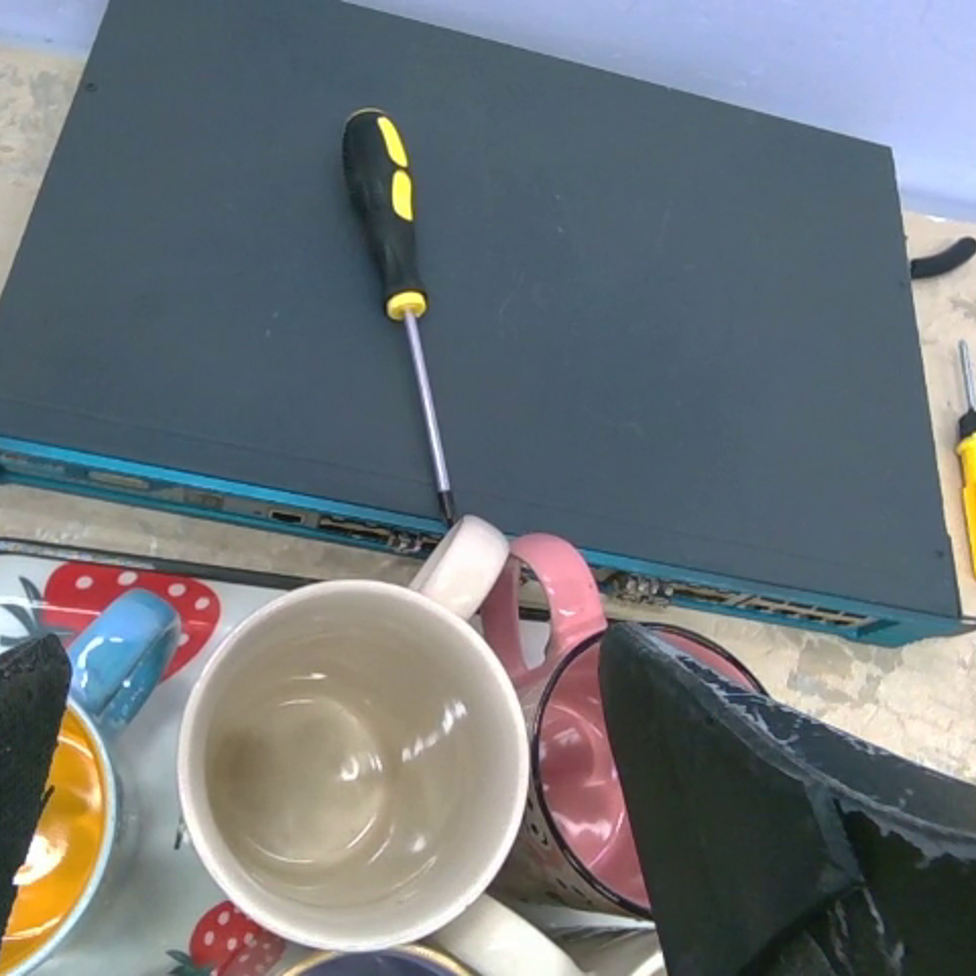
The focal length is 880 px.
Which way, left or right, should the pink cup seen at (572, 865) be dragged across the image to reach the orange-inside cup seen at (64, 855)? left
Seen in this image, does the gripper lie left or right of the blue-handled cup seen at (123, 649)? right
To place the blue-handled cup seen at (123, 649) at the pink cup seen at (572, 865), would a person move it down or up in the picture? down
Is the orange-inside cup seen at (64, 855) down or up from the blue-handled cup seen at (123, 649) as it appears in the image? down
